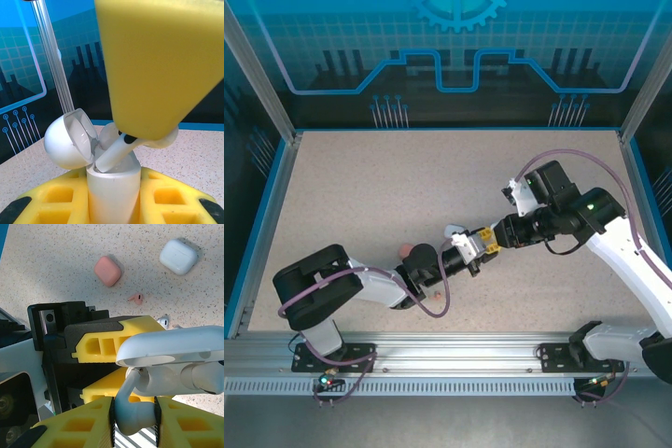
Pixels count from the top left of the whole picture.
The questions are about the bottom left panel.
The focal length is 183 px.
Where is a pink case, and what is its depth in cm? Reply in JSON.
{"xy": [108, 270], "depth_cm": 35.7}
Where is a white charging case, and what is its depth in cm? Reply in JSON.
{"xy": [183, 346], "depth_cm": 7.8}
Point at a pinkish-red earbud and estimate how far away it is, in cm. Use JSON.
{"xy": [136, 297], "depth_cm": 33.9}
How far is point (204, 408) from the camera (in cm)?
29.8
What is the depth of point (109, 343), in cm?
11.5
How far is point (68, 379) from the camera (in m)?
0.14
